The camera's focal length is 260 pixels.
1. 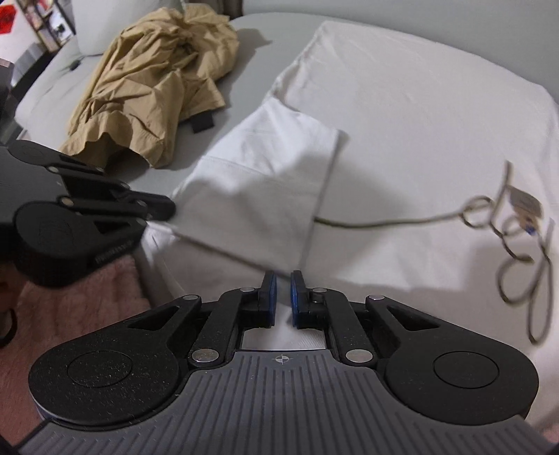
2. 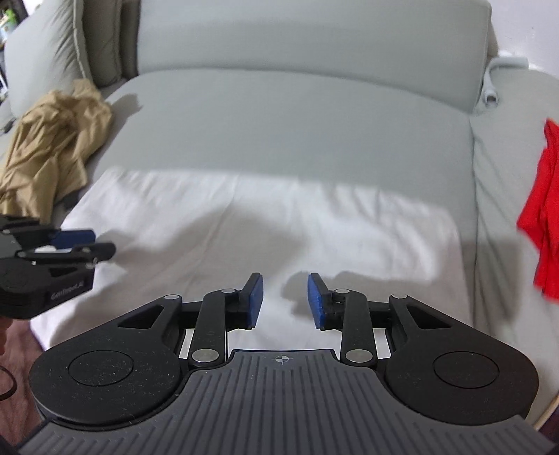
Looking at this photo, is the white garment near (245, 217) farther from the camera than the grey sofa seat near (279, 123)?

no

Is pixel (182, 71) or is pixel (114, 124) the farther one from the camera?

pixel (182, 71)

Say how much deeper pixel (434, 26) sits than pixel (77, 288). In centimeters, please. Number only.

18.0

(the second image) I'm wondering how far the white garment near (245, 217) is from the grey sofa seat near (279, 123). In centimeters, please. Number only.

16.3

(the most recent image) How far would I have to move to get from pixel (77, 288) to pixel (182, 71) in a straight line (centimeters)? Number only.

56.6

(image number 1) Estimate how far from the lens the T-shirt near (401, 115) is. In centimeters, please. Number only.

24.6

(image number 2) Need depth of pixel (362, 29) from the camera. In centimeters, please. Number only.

36.5

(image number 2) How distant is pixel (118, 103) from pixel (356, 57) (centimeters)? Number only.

51.5

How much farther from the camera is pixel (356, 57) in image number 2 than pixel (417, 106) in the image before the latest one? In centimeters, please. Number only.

14.8

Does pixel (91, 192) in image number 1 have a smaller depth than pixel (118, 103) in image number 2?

yes

